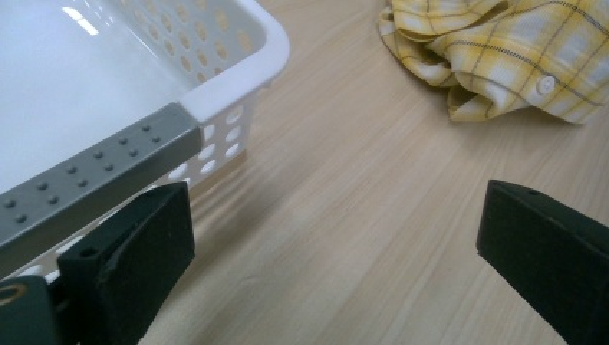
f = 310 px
The image puts point x=30, y=193 at a depth of 0.068 m.
Point x=372, y=186 is at a depth of 0.175 m.
Point x=425, y=105 appears at a camera distance of 0.212 m.
The depth of point x=157, y=92 is 0.170 m.
Looking through the camera, point x=490, y=98 is about 0.173 m away.
From where the picture was taken, point x=300, y=81 is about 0.198 m away.
In camera coordinates, point x=36, y=88 has a depth of 0.156 m.
Measured point to point, point x=425, y=105 and point x=36, y=88 are 0.226 m apart.
